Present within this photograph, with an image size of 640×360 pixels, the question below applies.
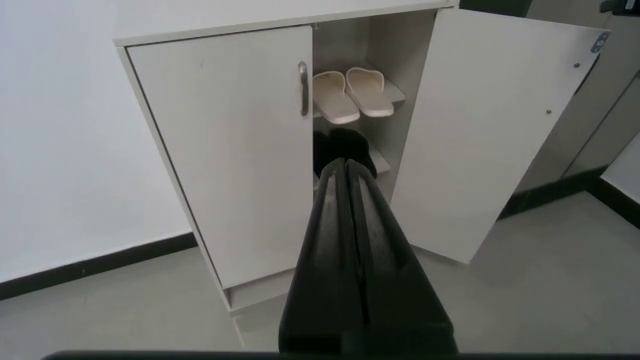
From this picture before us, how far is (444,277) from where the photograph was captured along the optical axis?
1063 mm

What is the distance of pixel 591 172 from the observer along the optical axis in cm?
131.2

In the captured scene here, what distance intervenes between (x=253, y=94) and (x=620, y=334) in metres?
1.256

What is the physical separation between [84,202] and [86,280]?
0.317 m

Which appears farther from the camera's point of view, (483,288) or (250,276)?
(483,288)

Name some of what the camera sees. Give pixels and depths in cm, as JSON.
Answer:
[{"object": "black slippers", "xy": [344, 140], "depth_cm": 92.3}]

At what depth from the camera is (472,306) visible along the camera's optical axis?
3.290 ft

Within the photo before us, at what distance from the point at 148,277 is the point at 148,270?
0.085 feet

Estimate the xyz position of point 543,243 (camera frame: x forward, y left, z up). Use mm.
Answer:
(1166, -806, -217)

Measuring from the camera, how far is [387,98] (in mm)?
691

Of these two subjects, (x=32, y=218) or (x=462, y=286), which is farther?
(x=462, y=286)

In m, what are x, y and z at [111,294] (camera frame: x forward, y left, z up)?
(0.992, 0.631, -0.340)

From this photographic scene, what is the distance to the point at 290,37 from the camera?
0.470 meters

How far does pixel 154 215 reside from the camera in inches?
38.59

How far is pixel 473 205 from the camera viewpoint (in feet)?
2.561

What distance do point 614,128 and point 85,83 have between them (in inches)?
61.97

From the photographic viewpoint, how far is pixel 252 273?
843 millimetres

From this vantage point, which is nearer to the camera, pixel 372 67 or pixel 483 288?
pixel 372 67
